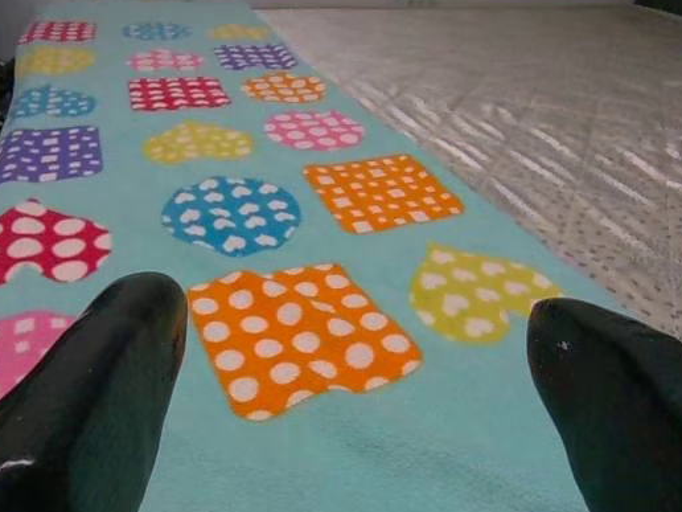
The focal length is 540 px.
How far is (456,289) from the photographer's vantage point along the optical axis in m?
0.44

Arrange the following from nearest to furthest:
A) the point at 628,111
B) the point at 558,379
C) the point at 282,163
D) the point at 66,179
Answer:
1. the point at 558,379
2. the point at 66,179
3. the point at 282,163
4. the point at 628,111

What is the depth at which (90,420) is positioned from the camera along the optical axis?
0.201 ft

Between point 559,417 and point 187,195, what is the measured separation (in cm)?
48.8

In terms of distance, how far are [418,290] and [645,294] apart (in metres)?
0.20

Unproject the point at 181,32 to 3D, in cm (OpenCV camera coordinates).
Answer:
(-30.4, -42.6, 103.3)

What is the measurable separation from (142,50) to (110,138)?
0.36m

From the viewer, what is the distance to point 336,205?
21.19 inches

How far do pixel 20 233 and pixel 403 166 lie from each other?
394mm

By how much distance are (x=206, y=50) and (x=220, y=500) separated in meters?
0.85

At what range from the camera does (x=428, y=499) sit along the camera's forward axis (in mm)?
281

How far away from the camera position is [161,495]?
0.886 ft

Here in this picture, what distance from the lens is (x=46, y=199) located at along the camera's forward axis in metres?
0.50

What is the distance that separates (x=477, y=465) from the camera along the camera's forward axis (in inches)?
11.80

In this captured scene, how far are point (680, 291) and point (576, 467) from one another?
46.5 cm

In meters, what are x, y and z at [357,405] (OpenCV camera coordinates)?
(0.010, 0.092, 0.330)

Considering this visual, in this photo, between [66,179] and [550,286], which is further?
[66,179]

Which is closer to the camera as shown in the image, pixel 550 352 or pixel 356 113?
pixel 550 352

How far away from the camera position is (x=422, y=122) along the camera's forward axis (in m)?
0.76

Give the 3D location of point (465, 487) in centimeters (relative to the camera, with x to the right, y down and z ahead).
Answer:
(6.7, 12.5, 28.8)

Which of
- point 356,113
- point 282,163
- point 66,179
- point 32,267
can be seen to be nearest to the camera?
point 32,267

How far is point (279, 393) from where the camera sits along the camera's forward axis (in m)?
0.33

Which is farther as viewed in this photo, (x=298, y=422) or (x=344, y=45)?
(x=344, y=45)
